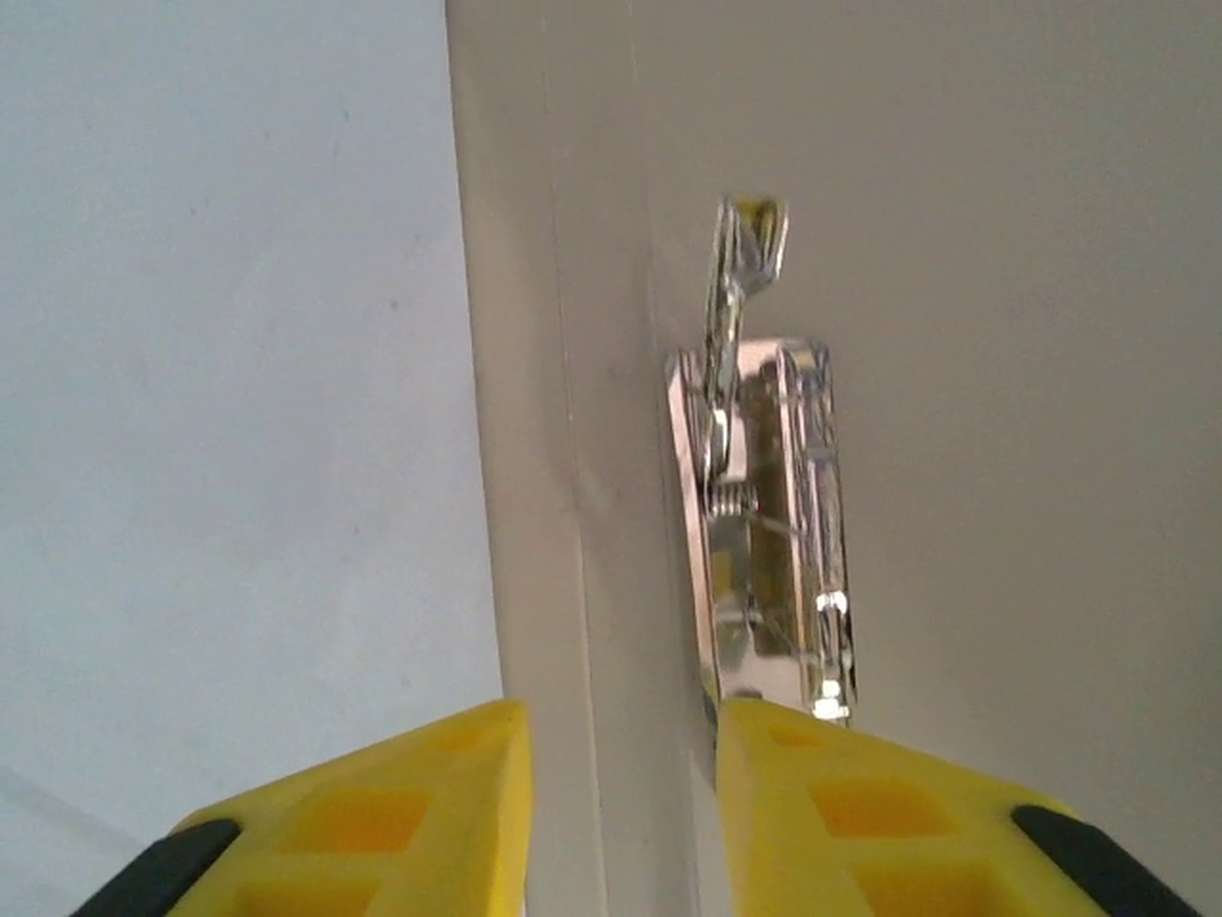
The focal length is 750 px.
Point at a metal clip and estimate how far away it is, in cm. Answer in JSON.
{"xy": [753, 430], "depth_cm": 17.0}
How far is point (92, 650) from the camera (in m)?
0.168
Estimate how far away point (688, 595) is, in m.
0.169
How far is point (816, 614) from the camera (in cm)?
16.9
